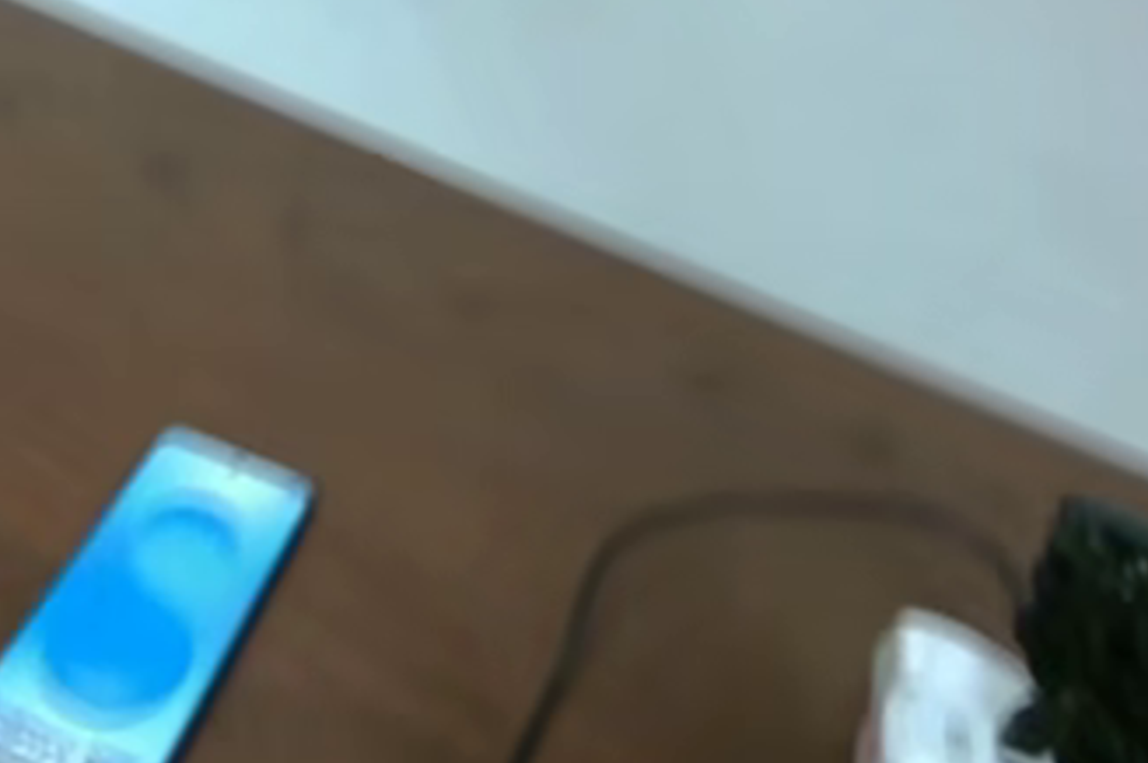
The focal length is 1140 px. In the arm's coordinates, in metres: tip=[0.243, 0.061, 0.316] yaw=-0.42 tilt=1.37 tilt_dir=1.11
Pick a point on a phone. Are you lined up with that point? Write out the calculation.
Phone: pixel (75, 719)
Spot straight below the gripper: below the picture
Offset right in the picture ~ -0.060 m
Offset up in the picture ~ 0.156 m
Picture right, in the arm's axes = (cos(yaw), sin(yaw)) = (cos(-0.42), sin(-0.42)) = (0.913, -0.408)
Picture up, in the arm's axes = (-sin(yaw), cos(yaw)) = (0.408, 0.913)
Move = offset right * picture right + offset up * picture up = -0.060 * (0.913, -0.408) + 0.156 * (0.408, 0.913) = (0.009, 0.167) m
Goal = tip + move = (0.243, 0.061) + (0.009, 0.167) = (0.252, 0.228) m
Distance to move = sqrt(0.009**2 + 0.167**2) = 0.167 m
Lined up (within 0.02 m)? 0.167 >= 0.02, so no
